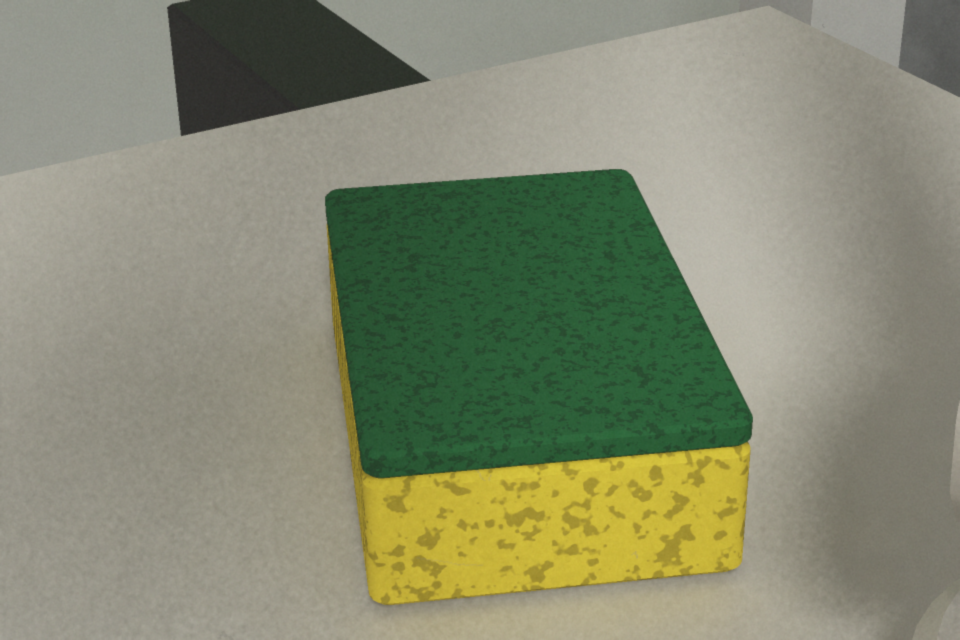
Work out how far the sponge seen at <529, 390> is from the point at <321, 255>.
about 14.2 centimeters
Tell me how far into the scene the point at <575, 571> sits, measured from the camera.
about 34.0 centimeters
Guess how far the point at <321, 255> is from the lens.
about 46.7 centimeters
